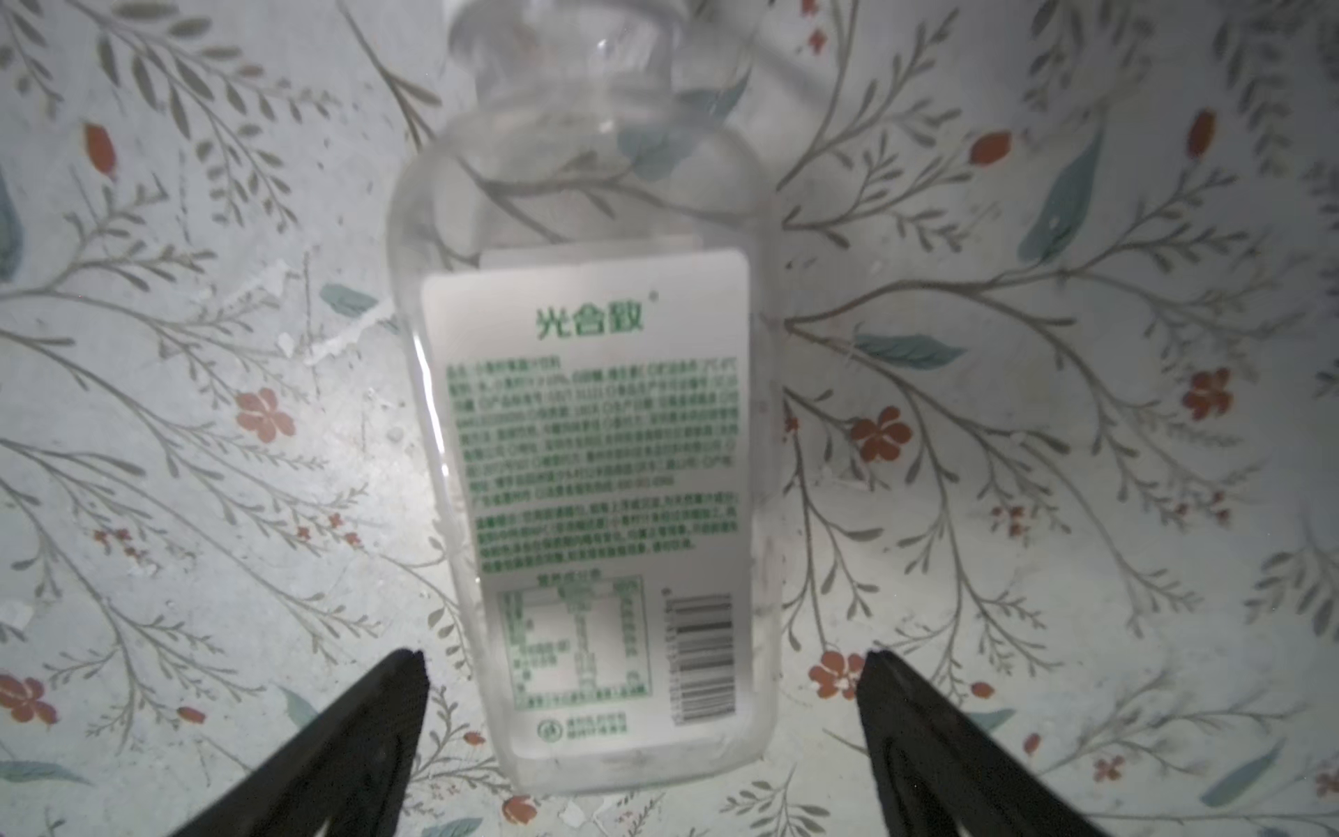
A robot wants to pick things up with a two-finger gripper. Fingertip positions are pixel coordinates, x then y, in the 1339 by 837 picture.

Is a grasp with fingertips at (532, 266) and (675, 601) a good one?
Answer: No

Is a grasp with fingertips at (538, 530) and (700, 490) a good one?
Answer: No

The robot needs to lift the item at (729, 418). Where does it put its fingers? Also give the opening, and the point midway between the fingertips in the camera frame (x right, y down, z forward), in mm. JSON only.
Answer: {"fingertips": [[453, 559], [790, 460]], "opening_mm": 89, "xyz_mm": [-8, 24, 119]}

